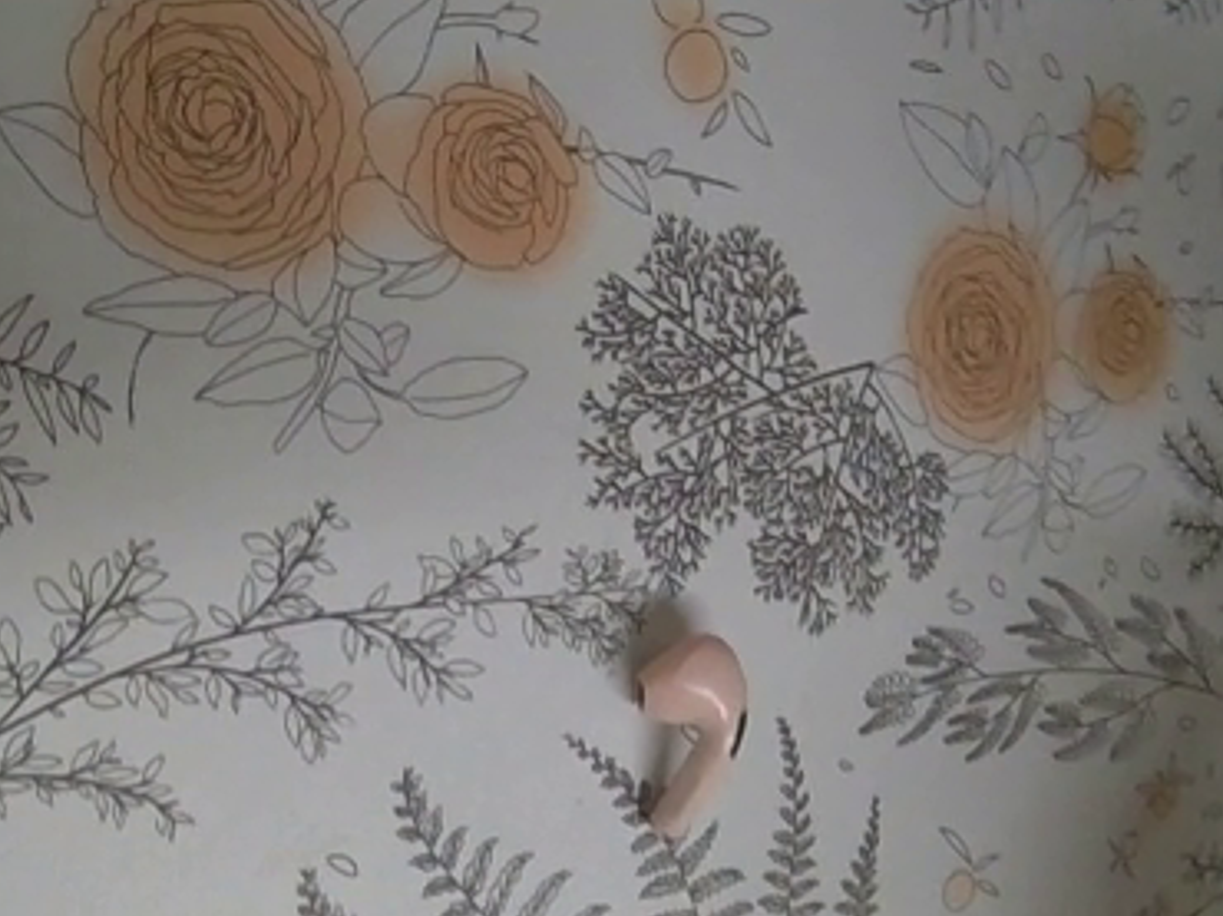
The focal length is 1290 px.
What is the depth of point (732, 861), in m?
0.217
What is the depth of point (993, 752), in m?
0.246
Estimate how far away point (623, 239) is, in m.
0.198
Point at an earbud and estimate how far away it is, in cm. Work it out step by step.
Pixel: (692, 686)
Endpoints: (692, 636), (692, 821)
Size in the image = 821 - 636 = 185 px
Real size ≈ 3.0 cm
Depth = focal length * real size / size in the image = 1290 * 3.0 / 185 = 20.9 cm
